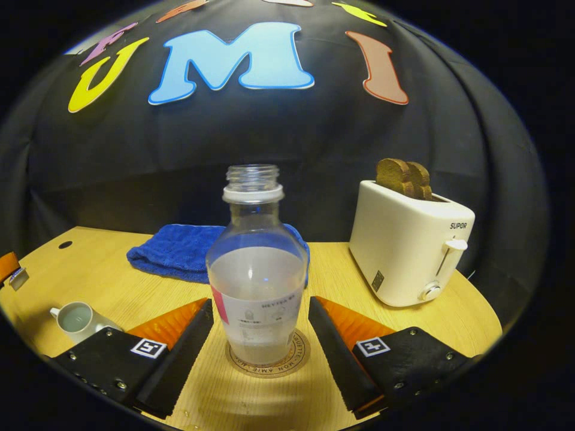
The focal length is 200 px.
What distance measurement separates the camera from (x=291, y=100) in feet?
1.023

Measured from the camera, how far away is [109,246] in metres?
0.308

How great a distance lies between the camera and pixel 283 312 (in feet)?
0.308

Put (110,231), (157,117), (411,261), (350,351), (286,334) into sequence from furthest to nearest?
(110,231) → (157,117) → (411,261) → (286,334) → (350,351)

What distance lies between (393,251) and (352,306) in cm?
10.1

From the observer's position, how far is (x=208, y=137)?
0.316 m

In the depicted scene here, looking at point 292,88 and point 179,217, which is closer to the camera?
point 292,88

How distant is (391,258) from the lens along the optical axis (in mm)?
208

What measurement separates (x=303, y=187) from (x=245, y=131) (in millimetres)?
169

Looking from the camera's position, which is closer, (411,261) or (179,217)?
(411,261)

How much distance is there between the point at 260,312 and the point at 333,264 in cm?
27.0

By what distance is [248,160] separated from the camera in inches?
13.59

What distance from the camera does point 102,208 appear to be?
348mm

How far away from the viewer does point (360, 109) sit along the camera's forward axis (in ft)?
1.088

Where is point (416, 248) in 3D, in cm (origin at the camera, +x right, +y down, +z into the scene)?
(14.4, 3.9, 17.2)

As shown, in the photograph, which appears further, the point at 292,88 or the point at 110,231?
the point at 110,231

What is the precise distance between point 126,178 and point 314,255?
471 mm

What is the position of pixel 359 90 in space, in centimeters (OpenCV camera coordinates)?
(17.4, -31.4, 31.6)

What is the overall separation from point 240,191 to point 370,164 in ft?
1.205

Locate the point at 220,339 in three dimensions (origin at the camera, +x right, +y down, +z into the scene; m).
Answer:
(-0.068, 0.156, 0.158)

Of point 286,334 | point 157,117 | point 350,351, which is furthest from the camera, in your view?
point 157,117

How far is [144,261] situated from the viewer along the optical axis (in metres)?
0.255

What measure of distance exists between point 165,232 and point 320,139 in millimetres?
387
